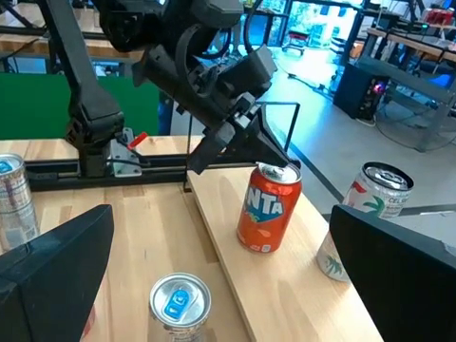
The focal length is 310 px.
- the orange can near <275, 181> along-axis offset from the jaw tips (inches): 9.7
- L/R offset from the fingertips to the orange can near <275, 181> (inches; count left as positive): -3.1
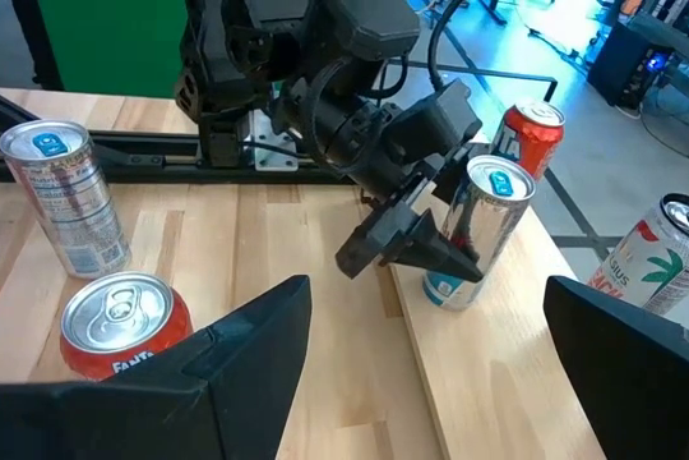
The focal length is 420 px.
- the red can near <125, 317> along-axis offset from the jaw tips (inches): 4.0
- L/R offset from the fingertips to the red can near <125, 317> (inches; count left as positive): 6.4
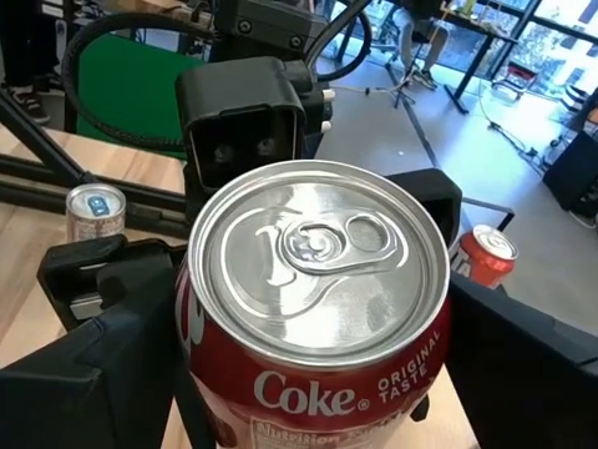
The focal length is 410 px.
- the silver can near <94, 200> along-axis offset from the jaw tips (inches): 10.5
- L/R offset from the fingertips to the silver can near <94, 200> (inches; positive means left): 7.4
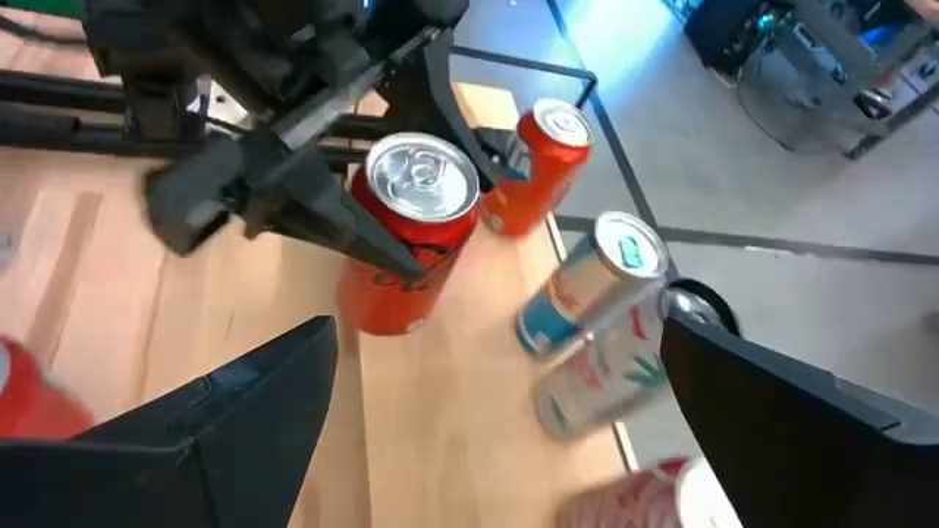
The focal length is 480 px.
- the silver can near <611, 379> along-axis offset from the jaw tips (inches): 5.8
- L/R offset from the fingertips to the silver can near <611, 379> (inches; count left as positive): -3.0
